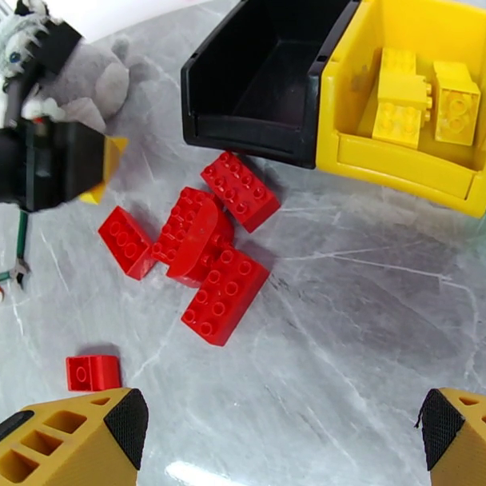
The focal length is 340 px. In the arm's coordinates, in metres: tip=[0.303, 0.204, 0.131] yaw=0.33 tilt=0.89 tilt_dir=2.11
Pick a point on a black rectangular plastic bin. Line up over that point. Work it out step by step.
Black rectangular plastic bin: pixel (251, 80)
Spot straight below the gripper: (334, 390)
Offset right in the image ≈ -0.059 m
Offset up in the image ≈ 0.280 m
Image right, in the arm's axes = (cos(yaw), sin(yaw)) = (cos(0.33), sin(0.33)) = (0.946, 0.324)
Image up, in the arm's axes = (-sin(yaw), cos(yaw)) = (-0.324, 0.946)
Move = offset right · image right + offset up · image up = -0.059 · (0.946, 0.324) + 0.280 · (-0.324, 0.946) = (-0.147, 0.246) m
Goal = tip + move = (0.303, 0.204) + (-0.147, 0.246) = (0.156, 0.450) m
Length of the move = √((-0.147)² + 0.246²) = 0.287 m
Lined up before the move (within 0.02 m)? 0.287 ≥ 0.02, so no
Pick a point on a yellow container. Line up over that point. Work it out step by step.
Yellow container: pixel (451, 174)
Spot straight below the gripper: (334, 390)
Offset right in the image ≈ 0.087 m
Offset up in the image ≈ 0.120 m
Image right, in the arm's axes = (cos(yaw), sin(yaw)) = (cos(0.33), sin(0.33)) = (0.946, 0.324)
Image up, in the arm's axes = (-sin(yaw), cos(yaw)) = (-0.324, 0.946)
Move = offset right · image right + offset up · image up = 0.087 · (0.946, 0.324) + 0.120 · (-0.324, 0.946) = (0.043, 0.142) m
Goal = tip + move = (0.303, 0.204) + (0.043, 0.142) = (0.346, 0.346) m
Length of the move = √(0.043² + 0.142²) = 0.148 m
Lined up before the move (within 0.02 m)? 0.148 ≥ 0.02, so no
